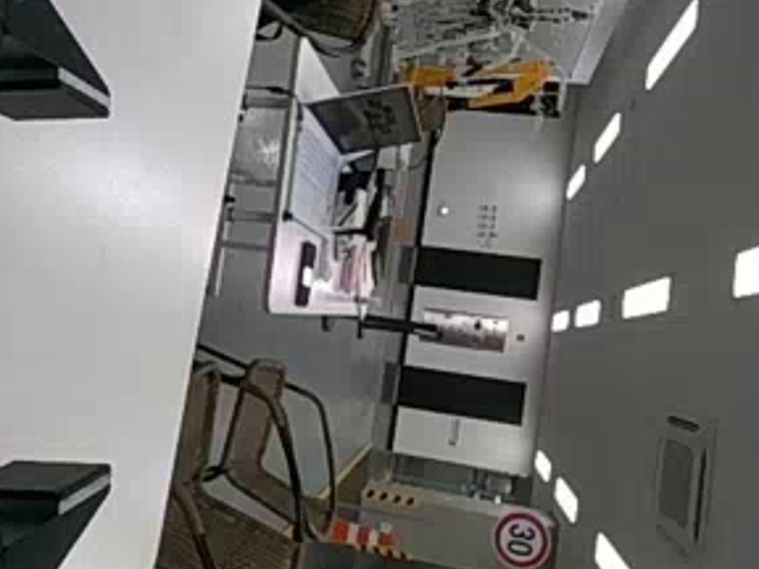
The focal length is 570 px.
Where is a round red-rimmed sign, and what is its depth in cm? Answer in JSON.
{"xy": [523, 533], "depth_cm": 448.0}
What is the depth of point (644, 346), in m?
4.949
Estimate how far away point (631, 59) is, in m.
6.611
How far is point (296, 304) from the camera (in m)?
1.355
